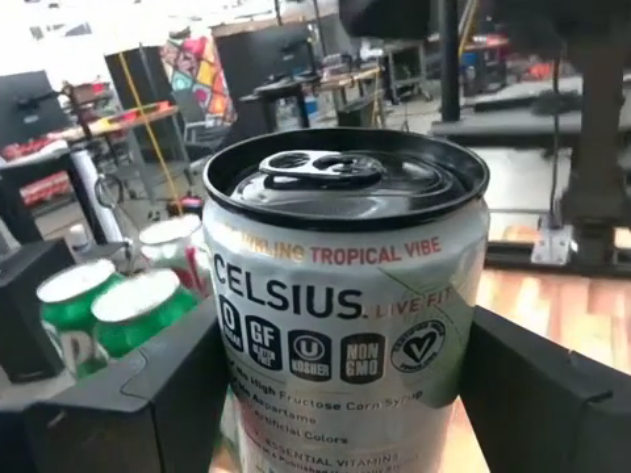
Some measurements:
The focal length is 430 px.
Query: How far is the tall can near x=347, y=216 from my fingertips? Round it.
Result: 2 inches
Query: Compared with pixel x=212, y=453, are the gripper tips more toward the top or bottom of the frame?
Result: top
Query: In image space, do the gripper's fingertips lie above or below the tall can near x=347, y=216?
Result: below
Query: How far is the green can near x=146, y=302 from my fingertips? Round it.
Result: 7 inches
